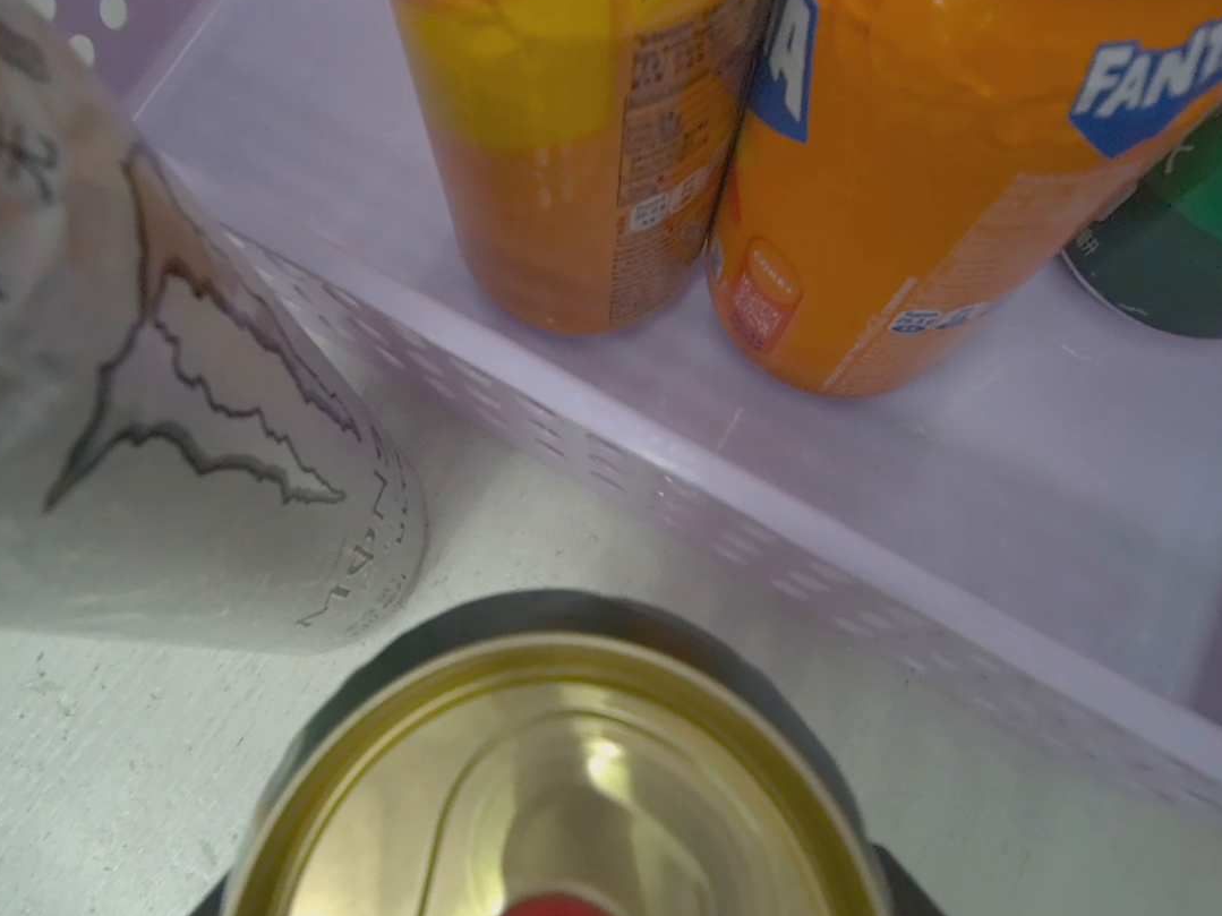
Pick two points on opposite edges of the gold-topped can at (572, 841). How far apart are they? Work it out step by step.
Physical size ≈ 5.4 cm
Edges: (250, 841), (864, 841)
Apparent size = 864 - 250 = 614 px
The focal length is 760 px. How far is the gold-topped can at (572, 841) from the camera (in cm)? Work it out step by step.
Distance from the camera = focal length · physical size / apparent size = 760 · 5.4 / 614 = 6.7 cm
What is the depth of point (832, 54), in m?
0.109
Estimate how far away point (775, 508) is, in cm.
10.7
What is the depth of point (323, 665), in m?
0.183
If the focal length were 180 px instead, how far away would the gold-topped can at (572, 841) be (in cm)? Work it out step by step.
Distance from the camera = focal length · physical size / apparent size = 180 · 5.4 / 614 = 1.6 cm
